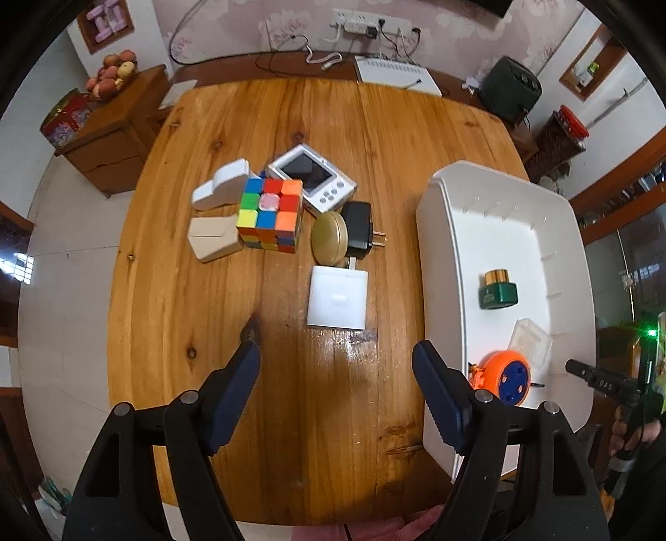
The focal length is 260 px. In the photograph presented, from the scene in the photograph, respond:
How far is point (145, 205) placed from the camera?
262 millimetres

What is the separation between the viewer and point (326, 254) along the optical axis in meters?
0.235

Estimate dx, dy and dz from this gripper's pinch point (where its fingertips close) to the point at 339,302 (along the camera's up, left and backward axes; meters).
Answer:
(0.013, -0.005, -0.098)

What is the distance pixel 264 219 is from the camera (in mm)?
215

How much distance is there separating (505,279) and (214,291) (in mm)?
324

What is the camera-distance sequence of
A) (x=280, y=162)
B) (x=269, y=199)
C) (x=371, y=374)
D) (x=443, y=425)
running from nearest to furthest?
1. (x=443, y=425)
2. (x=269, y=199)
3. (x=371, y=374)
4. (x=280, y=162)

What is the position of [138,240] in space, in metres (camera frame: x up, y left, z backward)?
(0.048, 0.245, -0.250)

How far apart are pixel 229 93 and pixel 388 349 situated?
0.462m

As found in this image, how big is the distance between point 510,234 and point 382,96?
30.5 cm

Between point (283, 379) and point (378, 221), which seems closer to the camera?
point (283, 379)

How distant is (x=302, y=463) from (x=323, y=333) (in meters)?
0.144

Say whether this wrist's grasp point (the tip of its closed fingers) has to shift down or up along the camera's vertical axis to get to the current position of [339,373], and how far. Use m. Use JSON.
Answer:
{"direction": "down", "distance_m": 0.059}

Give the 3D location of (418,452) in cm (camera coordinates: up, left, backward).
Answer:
(-19.3, -9.4, -22.5)

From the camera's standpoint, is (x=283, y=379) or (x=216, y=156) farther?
(x=216, y=156)

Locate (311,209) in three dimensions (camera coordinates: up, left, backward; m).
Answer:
(0.073, 0.023, -0.263)

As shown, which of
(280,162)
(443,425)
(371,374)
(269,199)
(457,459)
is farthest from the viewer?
(280,162)

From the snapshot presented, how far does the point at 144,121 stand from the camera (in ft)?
2.054

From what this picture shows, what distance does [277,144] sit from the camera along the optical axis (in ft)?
0.990

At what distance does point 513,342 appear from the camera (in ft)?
0.867

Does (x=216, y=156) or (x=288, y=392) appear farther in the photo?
(x=216, y=156)

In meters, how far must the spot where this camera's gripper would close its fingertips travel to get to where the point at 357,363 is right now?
0.127

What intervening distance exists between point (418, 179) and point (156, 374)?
1.312 ft

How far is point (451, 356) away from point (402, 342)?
69mm

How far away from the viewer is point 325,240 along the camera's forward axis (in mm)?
234

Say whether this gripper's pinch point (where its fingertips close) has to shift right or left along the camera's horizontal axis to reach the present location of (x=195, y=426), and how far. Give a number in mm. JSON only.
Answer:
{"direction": "left", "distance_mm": 43}

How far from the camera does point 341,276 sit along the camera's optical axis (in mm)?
234

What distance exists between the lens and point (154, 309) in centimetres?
23.4
